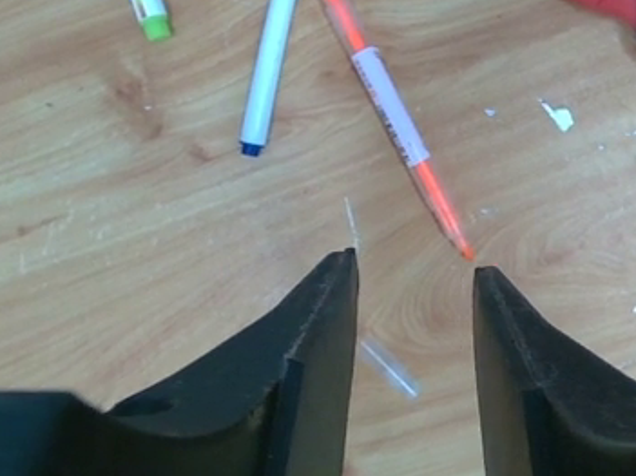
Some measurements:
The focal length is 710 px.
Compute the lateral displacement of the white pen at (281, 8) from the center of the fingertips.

5.3 cm left

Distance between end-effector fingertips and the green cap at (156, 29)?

About 17.0 cm

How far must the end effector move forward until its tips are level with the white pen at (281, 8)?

About 14.0 cm

